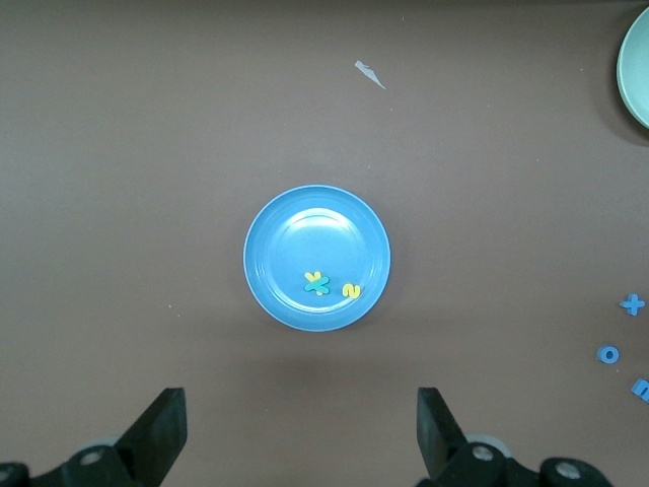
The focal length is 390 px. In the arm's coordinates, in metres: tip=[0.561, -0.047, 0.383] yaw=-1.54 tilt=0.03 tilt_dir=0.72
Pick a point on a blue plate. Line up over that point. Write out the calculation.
Blue plate: pixel (274, 245)
Spot straight below the gripper: (325, 274)
Gap right in the image ≈ -0.070 m
Gap up in the image ≈ 0.042 m
Image right, in the arm's axes = (cos(yaw), sin(yaw)) = (cos(-1.54), sin(-1.54)) = (0.031, -1.000)
Image up, in the arm's axes = (-sin(yaw), cos(yaw)) = (1.000, 0.031)
Move = gap right × image right + gap up × image up = -0.070 × (0.031, -1.000) + 0.042 × (1.000, 0.031) = (0.040, 0.071) m
Goal = tip + move = (0.561, -0.047) + (0.040, 0.071) = (0.601, 0.024) m
Distance to move = √(0.040² + 0.071²) = 0.081 m
Lined up before the move (within 0.02 m)? 0.081 ≥ 0.02, so no
